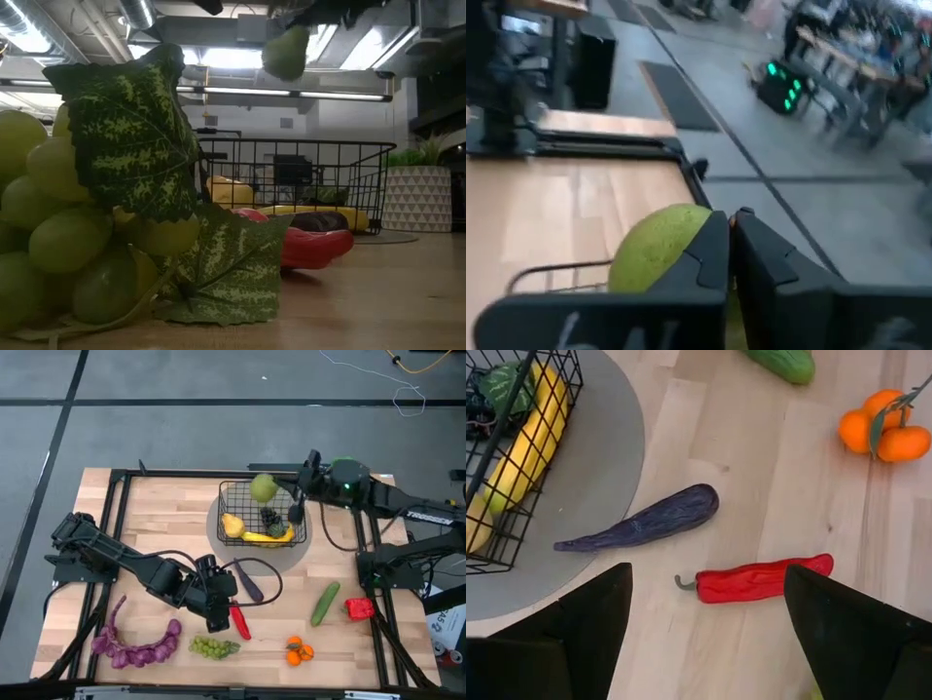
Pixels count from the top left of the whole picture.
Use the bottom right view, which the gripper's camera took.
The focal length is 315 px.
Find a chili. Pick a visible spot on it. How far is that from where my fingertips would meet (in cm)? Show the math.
Where the fingertips would meet: pixel (706, 583), depth ≈ 11.0 cm
Chili: pixel (761, 580), depth ≈ 28.3 cm
Forward = object depth − fingertip depth = 28.3 − 11.0 = 17.3 cm
Right of the fingertips ≈ 6.6 cm
Down from the fingertips ≈ 2.8 cm
Straight-line distance = √(forward² + right² + down²) = √(17.3² + 6.6² + 2.8²) = 18.7 cm
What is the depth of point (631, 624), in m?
0.307
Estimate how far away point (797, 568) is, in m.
0.101
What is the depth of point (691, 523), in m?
0.308
